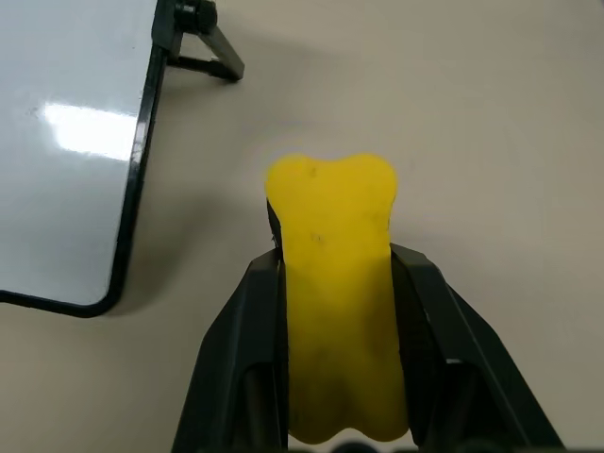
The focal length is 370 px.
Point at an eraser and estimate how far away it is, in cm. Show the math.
Location: (338, 293)
Opposite edges: (330, 161), (341, 429)
Apparent size = √((341 - 330)² + (429 - 161)²) = 268 px
True size ≈ 6.1 cm
Distance = focal length · true size / apparent size = 370 · 6.1 / 268 = 8.4 cm
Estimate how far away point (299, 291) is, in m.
0.081
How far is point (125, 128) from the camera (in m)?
0.121
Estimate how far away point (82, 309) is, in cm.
12.1
